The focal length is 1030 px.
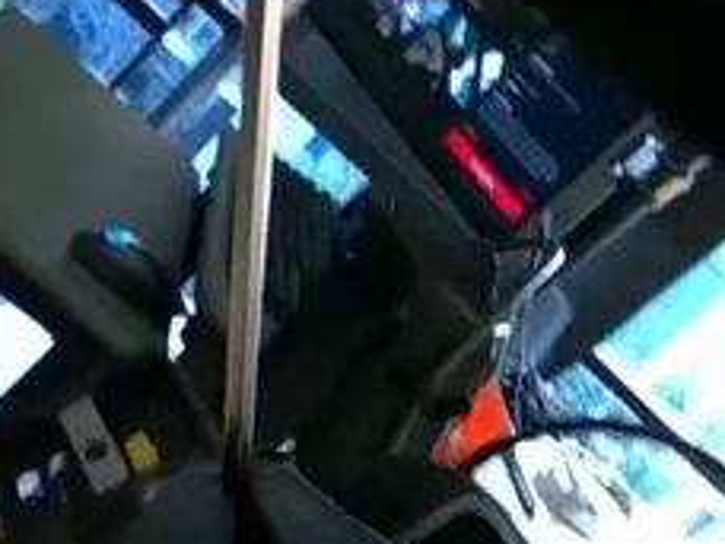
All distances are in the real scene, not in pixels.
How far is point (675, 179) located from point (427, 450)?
99.6cm

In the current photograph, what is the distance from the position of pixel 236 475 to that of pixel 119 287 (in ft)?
2.743

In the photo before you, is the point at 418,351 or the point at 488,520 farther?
the point at 418,351

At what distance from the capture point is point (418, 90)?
1.068 metres

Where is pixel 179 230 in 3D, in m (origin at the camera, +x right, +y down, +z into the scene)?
(-0.203, -0.046, 1.133)

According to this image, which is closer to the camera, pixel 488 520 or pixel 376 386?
pixel 488 520

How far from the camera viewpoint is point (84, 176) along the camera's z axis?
1062 millimetres

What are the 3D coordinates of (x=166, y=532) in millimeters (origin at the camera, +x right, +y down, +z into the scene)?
(-16, 21, 82)

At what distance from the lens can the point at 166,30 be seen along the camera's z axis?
2.640 meters

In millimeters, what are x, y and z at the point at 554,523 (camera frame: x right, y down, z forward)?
(375, 510, 2184)

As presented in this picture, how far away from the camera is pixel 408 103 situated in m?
1.072

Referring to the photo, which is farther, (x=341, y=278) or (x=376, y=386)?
(x=341, y=278)

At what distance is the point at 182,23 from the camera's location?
8.721ft

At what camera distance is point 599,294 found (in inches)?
141.06

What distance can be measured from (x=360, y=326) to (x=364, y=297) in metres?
0.015

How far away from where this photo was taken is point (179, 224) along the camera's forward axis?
3.778 feet

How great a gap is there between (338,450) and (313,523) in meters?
0.323

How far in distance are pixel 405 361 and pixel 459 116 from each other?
24.43 inches

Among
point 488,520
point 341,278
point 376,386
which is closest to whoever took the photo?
point 488,520

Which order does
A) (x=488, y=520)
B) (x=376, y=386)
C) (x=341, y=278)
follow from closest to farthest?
(x=488, y=520) → (x=376, y=386) → (x=341, y=278)

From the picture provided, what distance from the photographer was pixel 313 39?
119.9cm

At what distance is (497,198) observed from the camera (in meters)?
0.963

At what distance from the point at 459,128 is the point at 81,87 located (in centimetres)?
52.1
